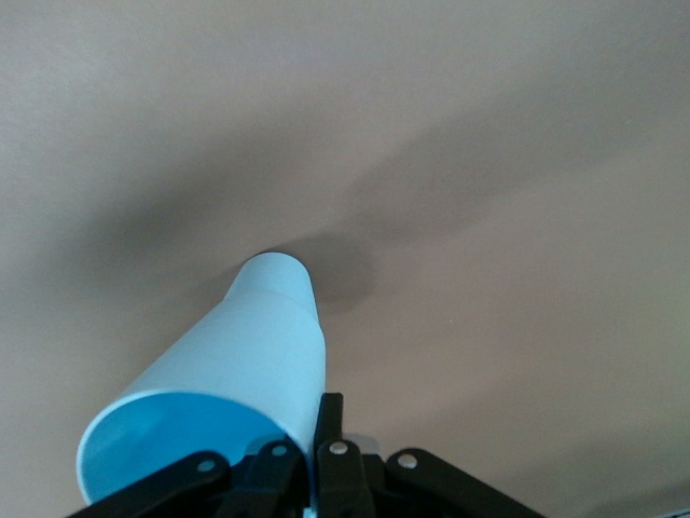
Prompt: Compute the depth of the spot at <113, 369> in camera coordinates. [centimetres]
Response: About 37 centimetres.

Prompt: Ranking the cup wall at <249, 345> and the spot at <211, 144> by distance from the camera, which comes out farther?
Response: That would be the spot at <211, 144>.

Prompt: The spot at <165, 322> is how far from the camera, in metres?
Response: I'd estimate 0.34 metres.

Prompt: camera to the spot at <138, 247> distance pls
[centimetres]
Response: 31 centimetres or so.

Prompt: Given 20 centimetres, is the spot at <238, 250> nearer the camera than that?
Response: No.

